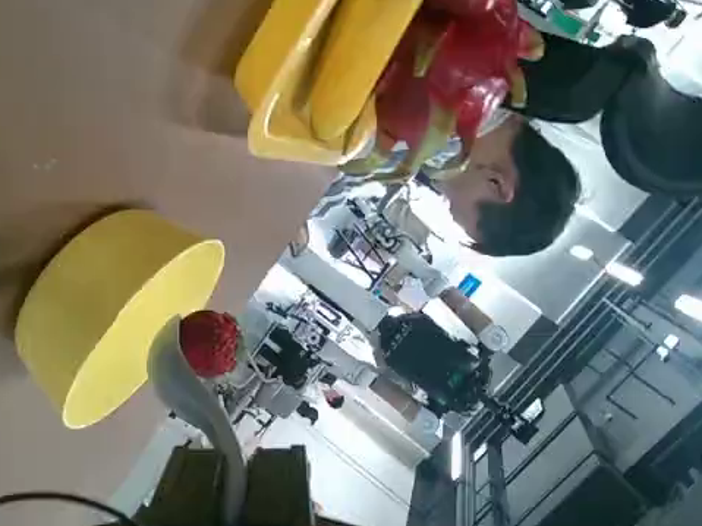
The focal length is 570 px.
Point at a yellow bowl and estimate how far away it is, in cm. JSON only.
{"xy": [135, 271], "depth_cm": 24.1}
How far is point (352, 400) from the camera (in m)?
7.296
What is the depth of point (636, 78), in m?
0.670
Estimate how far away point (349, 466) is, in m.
6.969
